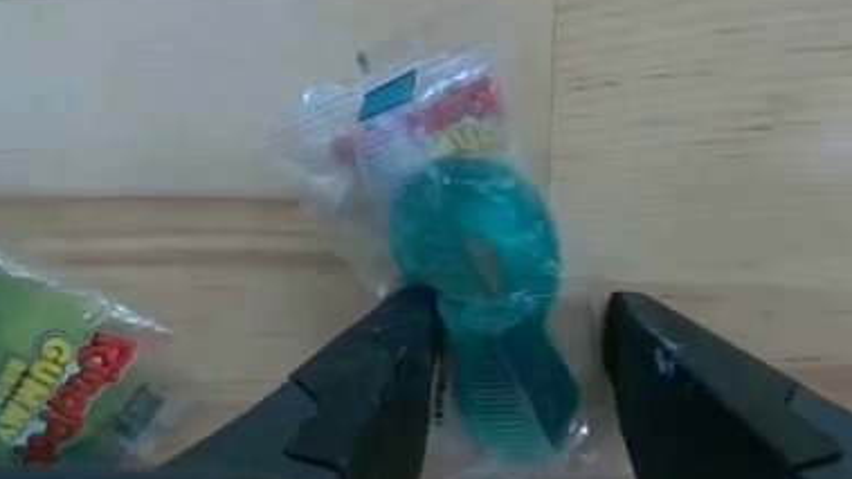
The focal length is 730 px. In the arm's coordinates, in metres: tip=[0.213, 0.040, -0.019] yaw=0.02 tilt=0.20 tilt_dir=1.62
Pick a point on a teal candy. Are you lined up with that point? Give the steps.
Teal candy: pixel (473, 230)
Spot straight below the gripper: (533, 327)
Gap right in the picture ≈ -0.010 m
Gap up in the picture ≈ 0.016 m
Picture right, in the arm's axes = (cos(yaw), sin(yaw)) = (cos(0.02), sin(0.02)) = (1.000, 0.020)
Picture up, in the arm's axes = (-sin(yaw), cos(yaw)) = (-0.020, 1.000)
Move = gap right · picture right + gap up · picture up = -0.010 · (1.000, 0.020) + 0.016 · (-0.020, 1.000) = (-0.010, 0.016) m
Target = tip + move = (0.213, 0.040) + (-0.010, 0.016) = (0.203, 0.056) m
Length of the move = √((-0.010)² + 0.016²) = 0.019 m
Lined up (within 0.02 m)? 0.019 < 0.02, so yes
